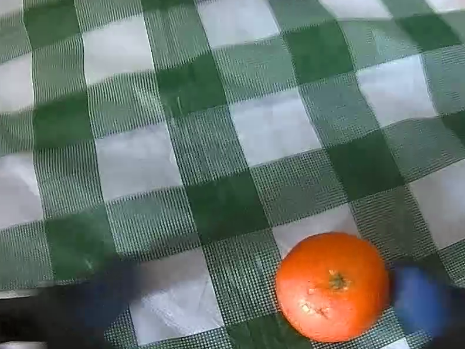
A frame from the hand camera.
- To pick up the orange, how wide is it across, in inches?
- 1.4 inches.
- What's the camera's distance to the orange, in inches?
- 5.0 inches.
- Along the viewing direction, how far away is the green checked cloth, in inches?
- 7.7 inches.
